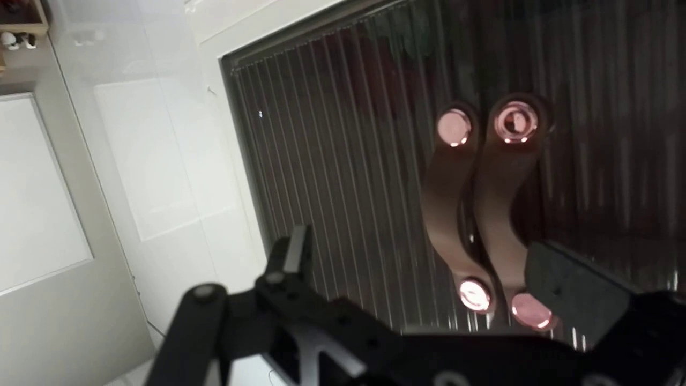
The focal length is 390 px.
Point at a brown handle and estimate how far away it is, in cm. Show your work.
Location: (458, 140)
Edges: (447, 111), (460, 283)
Apparent size = √((460 − 447)² + (283 − 111)²) = 172 px
True size ≈ 8.2 cm
Distance from the camera = focal length × true size ÷ apparent size = 390 × 8.2 ÷ 172 = 18.6 cm
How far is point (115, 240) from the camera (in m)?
2.143
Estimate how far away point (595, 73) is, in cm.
13.5
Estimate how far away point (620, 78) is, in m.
0.131
